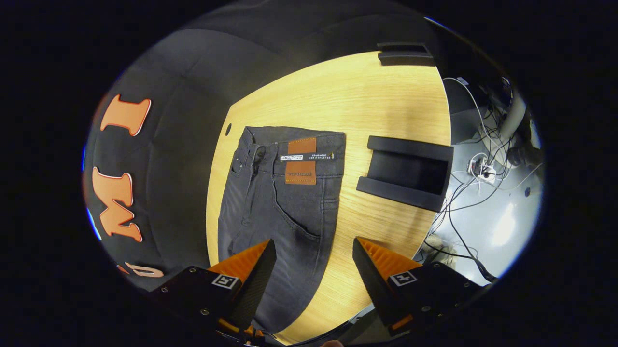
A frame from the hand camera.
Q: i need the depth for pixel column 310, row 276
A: About 6.3 in.
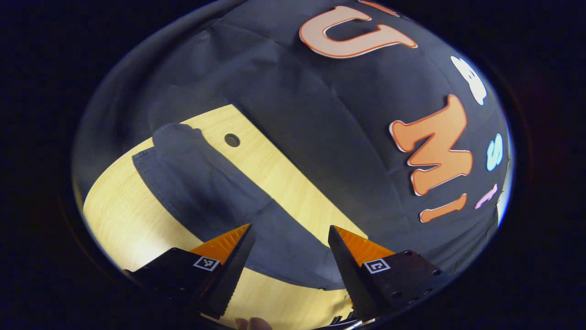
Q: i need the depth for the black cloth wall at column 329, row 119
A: About 17.1 in.
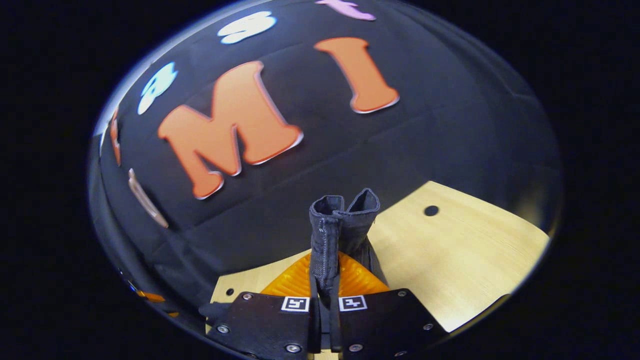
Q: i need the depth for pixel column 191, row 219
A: About 16.9 in.
